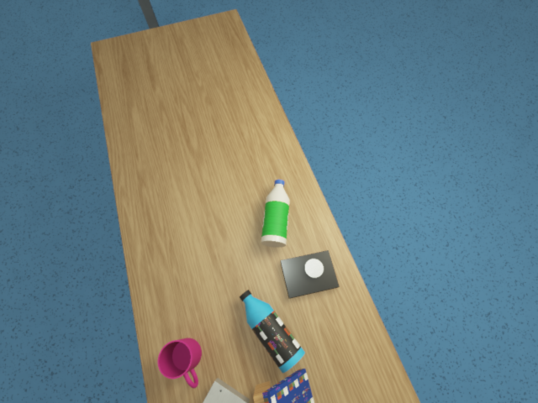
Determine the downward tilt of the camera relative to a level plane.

about 67°

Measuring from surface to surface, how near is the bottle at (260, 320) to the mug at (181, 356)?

about 0.130 meters

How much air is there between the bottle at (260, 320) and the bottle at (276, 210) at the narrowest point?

about 0.127 meters

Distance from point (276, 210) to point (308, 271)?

about 0.184 meters

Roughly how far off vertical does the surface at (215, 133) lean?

about 90°

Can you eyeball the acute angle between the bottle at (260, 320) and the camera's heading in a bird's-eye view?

about 38°

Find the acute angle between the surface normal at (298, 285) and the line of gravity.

about 0°

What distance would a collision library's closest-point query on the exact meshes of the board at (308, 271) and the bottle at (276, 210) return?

about 0.034 meters

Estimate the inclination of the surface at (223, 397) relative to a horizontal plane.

about 0°

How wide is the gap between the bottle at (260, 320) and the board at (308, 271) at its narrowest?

about 0.052 meters

